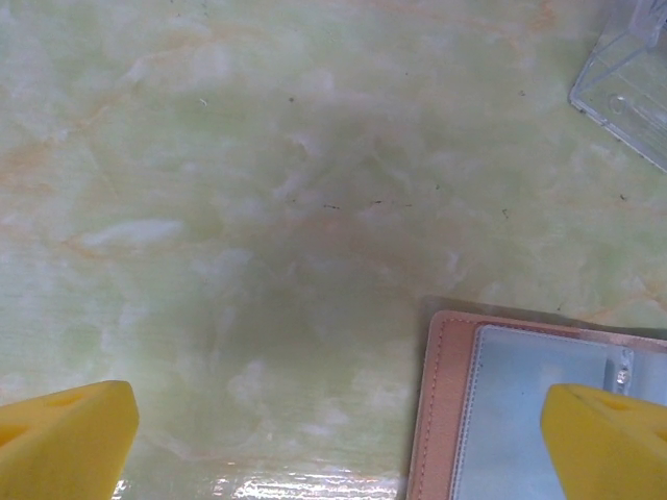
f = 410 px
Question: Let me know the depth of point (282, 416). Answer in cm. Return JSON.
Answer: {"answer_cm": 14}

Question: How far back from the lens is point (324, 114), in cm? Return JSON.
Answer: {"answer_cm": 15}

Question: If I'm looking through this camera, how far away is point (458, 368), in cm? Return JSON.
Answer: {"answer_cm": 15}

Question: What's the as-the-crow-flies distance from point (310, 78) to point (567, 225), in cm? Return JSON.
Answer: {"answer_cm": 11}

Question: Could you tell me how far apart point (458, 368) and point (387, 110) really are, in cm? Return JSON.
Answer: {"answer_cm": 10}

